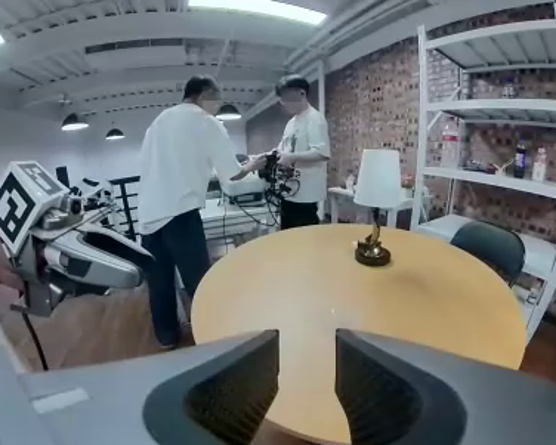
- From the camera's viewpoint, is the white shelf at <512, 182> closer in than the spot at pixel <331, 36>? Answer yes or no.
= yes
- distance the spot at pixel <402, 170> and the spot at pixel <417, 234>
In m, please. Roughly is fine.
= 1.6
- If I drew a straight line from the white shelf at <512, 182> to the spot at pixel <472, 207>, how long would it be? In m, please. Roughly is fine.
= 0.9
